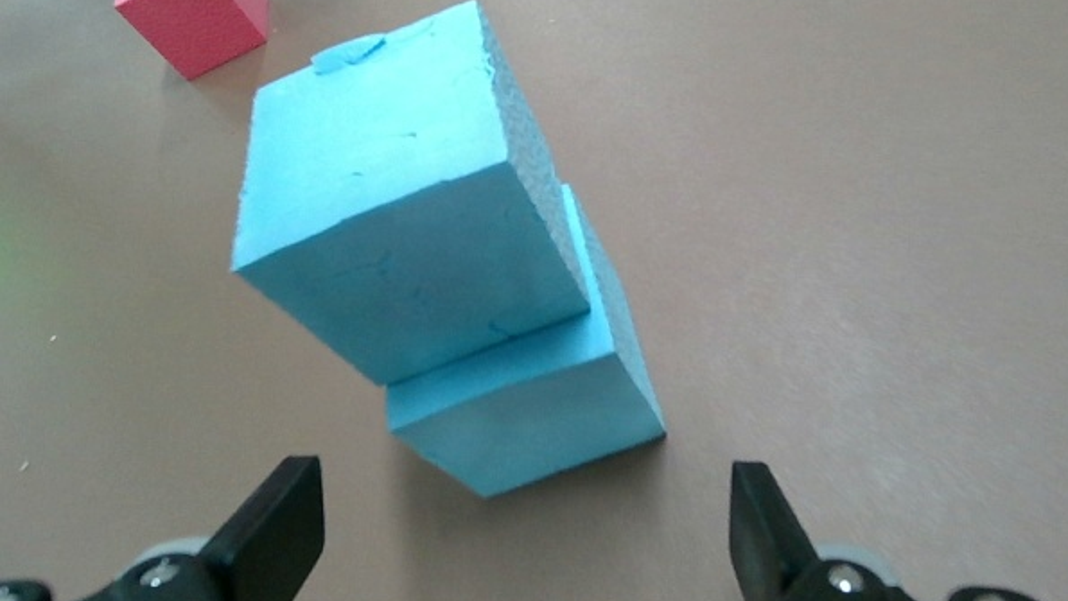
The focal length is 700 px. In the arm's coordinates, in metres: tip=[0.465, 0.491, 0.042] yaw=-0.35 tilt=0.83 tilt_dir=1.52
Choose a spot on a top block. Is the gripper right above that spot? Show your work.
Top block: at (404, 212)
Going straight down, the gripper lands at: (600, 532)
Offset right in the picture ≈ -0.003 m
Offset up in the picture ≈ 0.032 m
Picture right, in the arm's axes = (cos(yaw), sin(yaw)) = (cos(-0.35), sin(-0.35)) = (0.939, -0.343)
Picture up, in the arm's axes = (-sin(yaw), cos(yaw)) = (0.343, 0.939)
Move = offset right × picture right + offset up × picture up = -0.003 × (0.939, -0.343) + 0.032 × (0.343, 0.939) = (0.008, 0.031) m
Goal = tip + move = (0.465, 0.491) + (0.008, 0.031) = (0.473, 0.522) m
Length of the move = √(0.008² + 0.031²) = 0.032 m
Lined up (within 0.02 m)? 0.032 ≥ 0.02, so no
